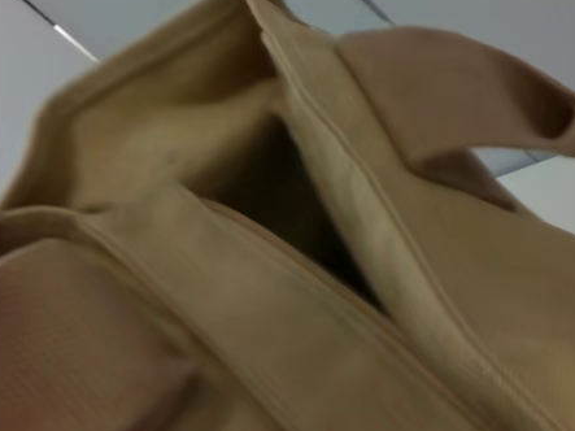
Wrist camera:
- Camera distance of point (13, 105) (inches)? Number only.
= 32.8
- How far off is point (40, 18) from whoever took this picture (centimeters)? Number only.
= 86.6
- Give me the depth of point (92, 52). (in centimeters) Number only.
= 86.3
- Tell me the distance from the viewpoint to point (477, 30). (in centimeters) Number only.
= 56.1
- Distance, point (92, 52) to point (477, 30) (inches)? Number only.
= 18.3
